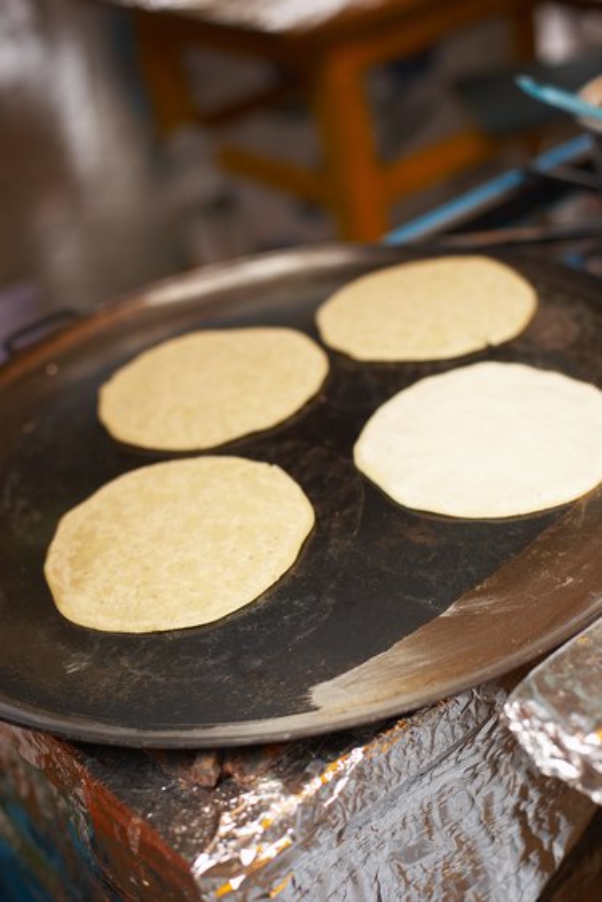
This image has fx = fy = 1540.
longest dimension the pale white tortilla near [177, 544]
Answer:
5.7 inches
